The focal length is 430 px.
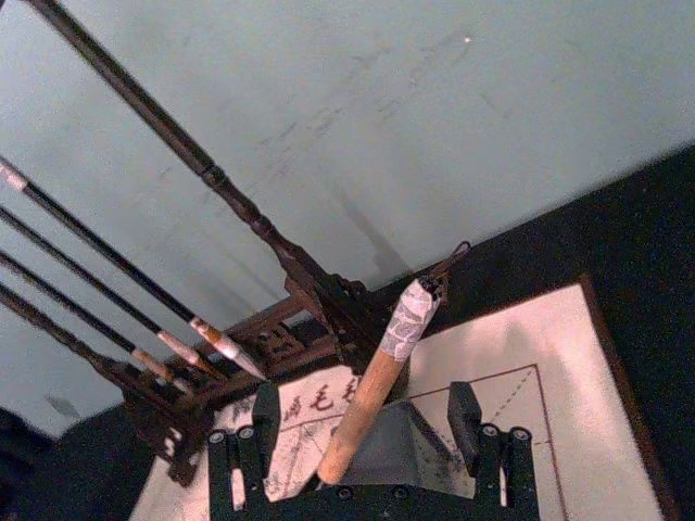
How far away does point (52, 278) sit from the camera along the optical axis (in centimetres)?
54.6

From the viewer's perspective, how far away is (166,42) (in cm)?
32.4

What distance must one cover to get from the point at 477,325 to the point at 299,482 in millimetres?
181

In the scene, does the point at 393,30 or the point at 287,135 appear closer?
the point at 393,30

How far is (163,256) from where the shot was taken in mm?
483

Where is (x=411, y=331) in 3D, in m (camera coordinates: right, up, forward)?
(0.026, -0.028, 0.172)

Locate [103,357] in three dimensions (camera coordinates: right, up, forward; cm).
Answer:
(-22.6, -9.1, 39.8)

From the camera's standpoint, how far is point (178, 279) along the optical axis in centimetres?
50.4

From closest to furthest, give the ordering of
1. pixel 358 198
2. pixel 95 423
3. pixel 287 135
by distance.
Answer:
1. pixel 287 135
2. pixel 358 198
3. pixel 95 423

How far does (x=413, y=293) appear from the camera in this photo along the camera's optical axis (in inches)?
6.60

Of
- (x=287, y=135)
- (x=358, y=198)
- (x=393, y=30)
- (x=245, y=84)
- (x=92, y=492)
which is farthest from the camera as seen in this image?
(x=92, y=492)

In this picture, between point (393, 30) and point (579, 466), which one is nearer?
point (579, 466)

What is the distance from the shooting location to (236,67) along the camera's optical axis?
1.075 ft

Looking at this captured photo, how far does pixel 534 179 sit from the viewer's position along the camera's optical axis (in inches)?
13.73

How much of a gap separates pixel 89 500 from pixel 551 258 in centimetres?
62.8

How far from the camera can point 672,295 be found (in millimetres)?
240

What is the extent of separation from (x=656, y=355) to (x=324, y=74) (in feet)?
0.918

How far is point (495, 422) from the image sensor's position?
255 millimetres

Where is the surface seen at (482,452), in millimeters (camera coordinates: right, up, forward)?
(43, -60, 132)

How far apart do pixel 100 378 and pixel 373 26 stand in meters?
0.687

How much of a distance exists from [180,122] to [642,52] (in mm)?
349

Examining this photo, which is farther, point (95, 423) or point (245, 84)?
point (95, 423)

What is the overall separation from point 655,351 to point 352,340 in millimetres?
176
